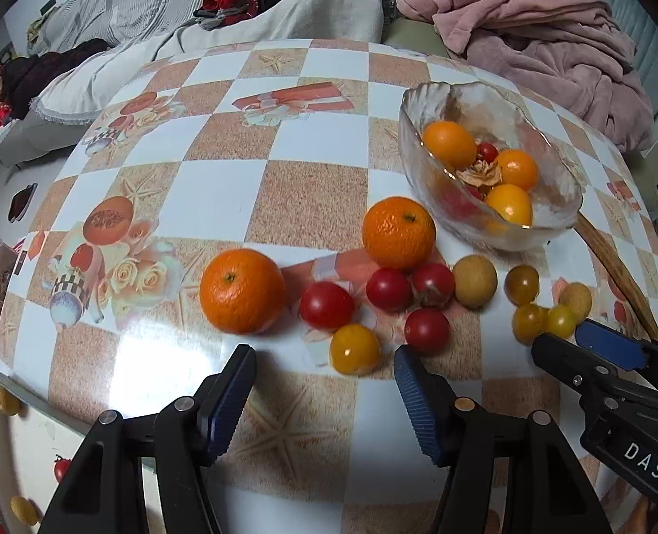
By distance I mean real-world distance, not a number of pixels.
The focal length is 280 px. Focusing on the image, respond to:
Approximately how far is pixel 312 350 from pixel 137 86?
37.9cm

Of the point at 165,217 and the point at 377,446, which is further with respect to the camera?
the point at 165,217

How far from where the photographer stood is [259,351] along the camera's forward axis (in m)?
0.123

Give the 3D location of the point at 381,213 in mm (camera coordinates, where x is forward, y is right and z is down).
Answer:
(124, 24, -25)

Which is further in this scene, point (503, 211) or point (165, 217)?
point (165, 217)

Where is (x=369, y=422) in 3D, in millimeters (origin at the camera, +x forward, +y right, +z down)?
(110, 18, 70)

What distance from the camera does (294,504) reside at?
0.300 ft

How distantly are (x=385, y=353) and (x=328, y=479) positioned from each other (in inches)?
2.62

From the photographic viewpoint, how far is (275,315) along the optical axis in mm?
114

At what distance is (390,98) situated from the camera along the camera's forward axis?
210 mm

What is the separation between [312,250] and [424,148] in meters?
0.077

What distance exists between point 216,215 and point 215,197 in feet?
0.047

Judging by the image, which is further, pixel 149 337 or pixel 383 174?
pixel 383 174

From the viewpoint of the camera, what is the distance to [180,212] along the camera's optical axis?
0.506 ft

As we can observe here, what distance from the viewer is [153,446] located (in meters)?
0.056

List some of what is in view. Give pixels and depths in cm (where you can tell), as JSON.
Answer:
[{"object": "yellow tomato", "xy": [355, 348], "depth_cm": 10.8}, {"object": "pink blanket", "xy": [547, 34]}, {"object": "grey sofa", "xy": [188, 25]}]

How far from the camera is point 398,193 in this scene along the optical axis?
6.46 inches

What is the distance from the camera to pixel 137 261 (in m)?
0.140
